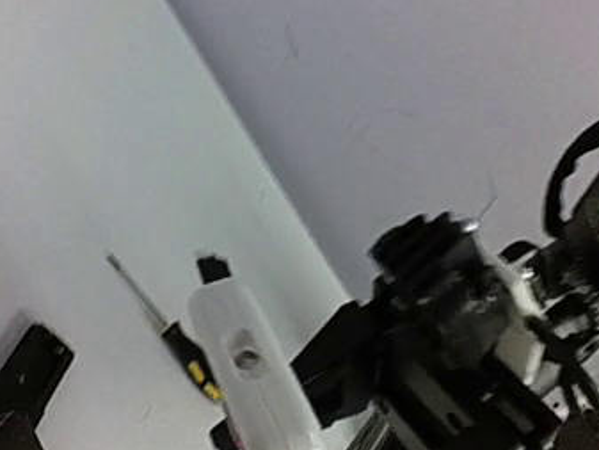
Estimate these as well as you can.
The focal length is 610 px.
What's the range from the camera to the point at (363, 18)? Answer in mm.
The point at (363, 18) sits about 736mm away.
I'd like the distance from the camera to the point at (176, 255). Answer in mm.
Roughly 558mm.
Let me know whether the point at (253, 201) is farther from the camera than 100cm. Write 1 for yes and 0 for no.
0
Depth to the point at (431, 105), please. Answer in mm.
The point at (431, 105) sits about 727mm away.
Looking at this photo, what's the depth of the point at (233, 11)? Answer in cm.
Its depth is about 80.9cm.
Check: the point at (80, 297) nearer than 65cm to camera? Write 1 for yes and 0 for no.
1
